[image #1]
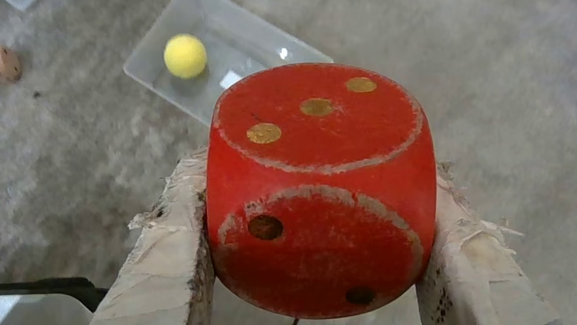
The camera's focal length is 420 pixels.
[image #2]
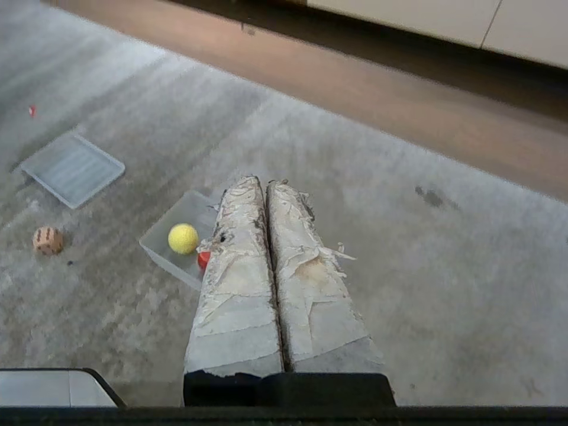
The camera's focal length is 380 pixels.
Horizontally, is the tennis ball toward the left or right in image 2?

left

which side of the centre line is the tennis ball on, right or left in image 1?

left

